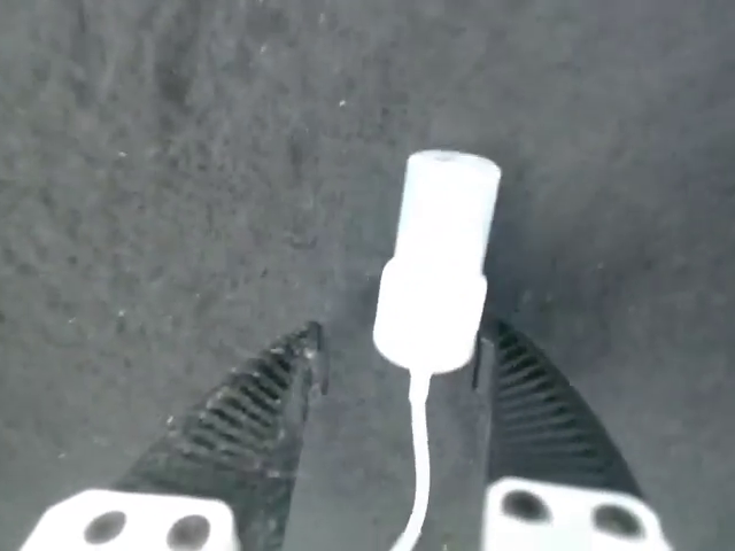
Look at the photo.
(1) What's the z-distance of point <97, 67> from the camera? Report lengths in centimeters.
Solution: 10.5 cm
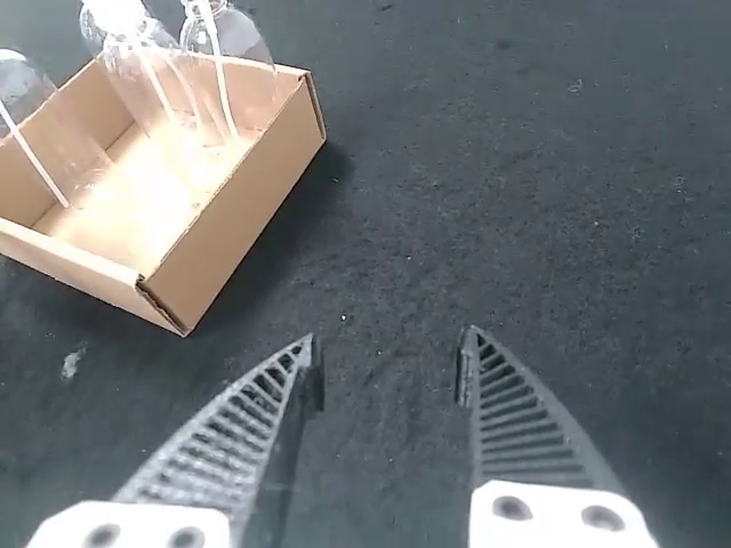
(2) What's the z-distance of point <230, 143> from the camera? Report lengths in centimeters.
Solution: 31.0 cm
